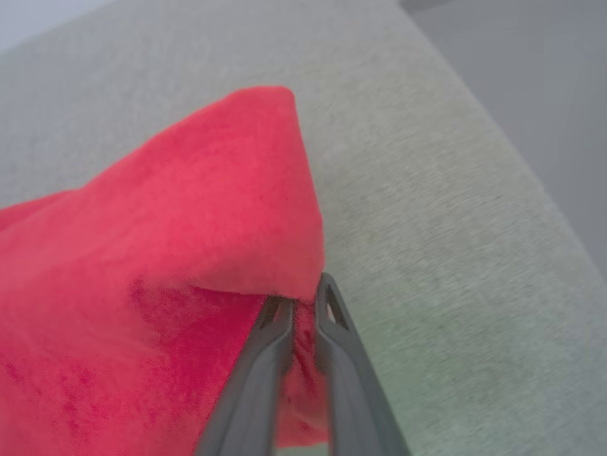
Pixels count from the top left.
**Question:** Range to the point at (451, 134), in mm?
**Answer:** Depth: 186 millimetres.

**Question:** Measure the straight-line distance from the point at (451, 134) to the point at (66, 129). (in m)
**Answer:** Looks like 0.255 metres.

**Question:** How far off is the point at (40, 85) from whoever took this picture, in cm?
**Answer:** The camera is 23.4 centimetres from the point at (40, 85).

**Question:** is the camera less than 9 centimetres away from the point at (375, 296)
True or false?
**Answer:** False

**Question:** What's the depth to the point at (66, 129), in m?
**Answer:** About 0.210 metres.

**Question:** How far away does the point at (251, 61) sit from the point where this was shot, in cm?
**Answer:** Its depth is about 22.2 centimetres.

